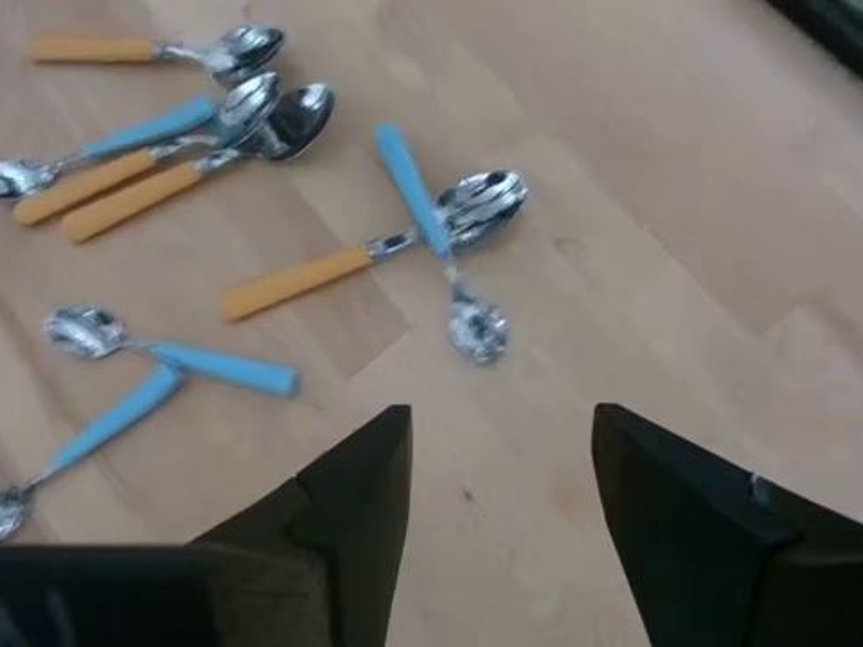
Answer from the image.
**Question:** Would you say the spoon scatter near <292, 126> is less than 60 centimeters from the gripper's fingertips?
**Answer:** Yes.

